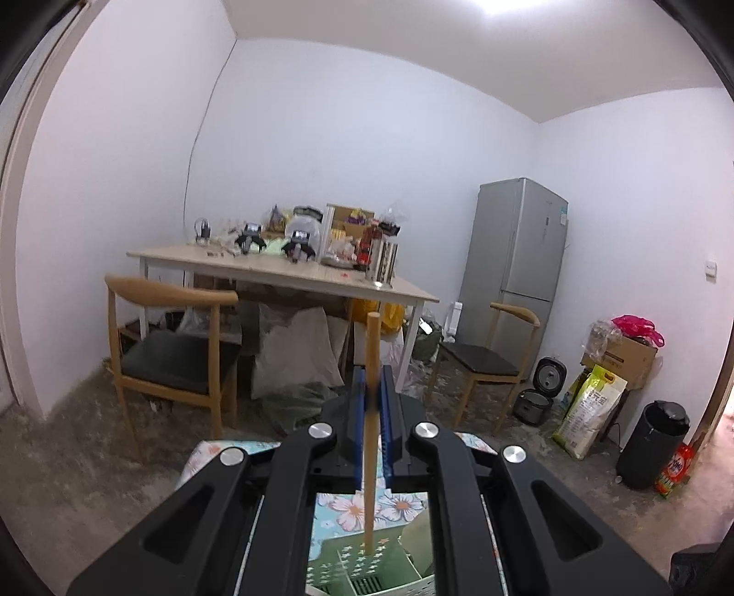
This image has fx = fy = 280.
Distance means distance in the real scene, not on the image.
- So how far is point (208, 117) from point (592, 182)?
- 10.9 feet
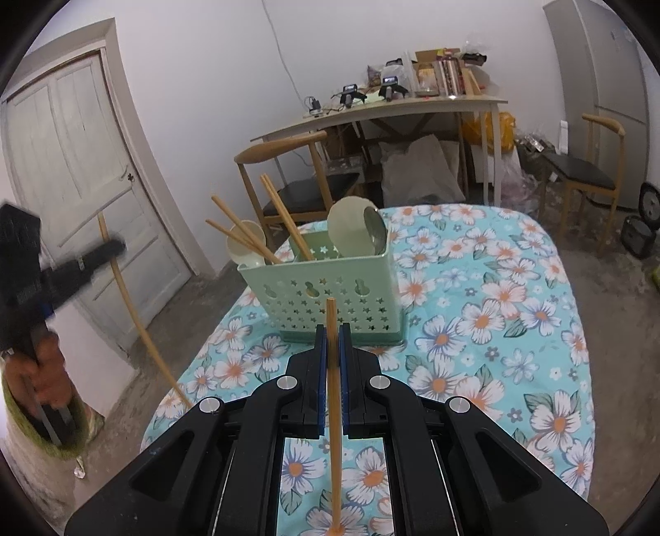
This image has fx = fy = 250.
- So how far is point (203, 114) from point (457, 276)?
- 5.9 feet
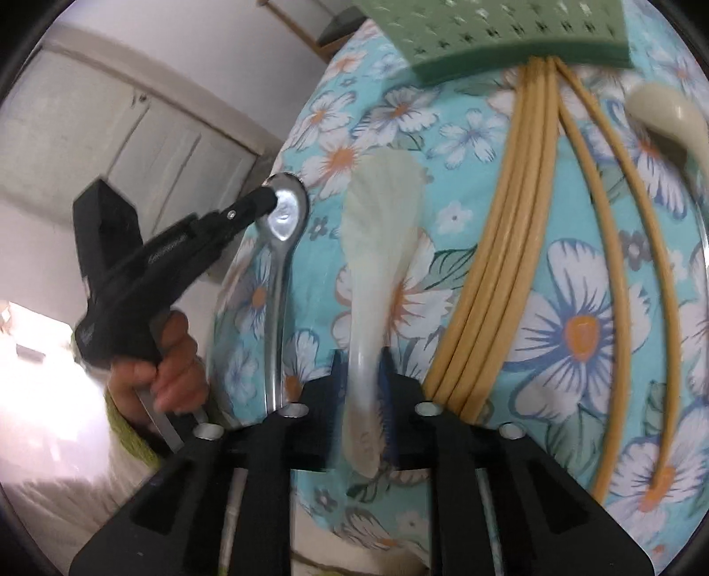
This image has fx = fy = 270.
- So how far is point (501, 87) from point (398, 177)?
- 0.3 feet
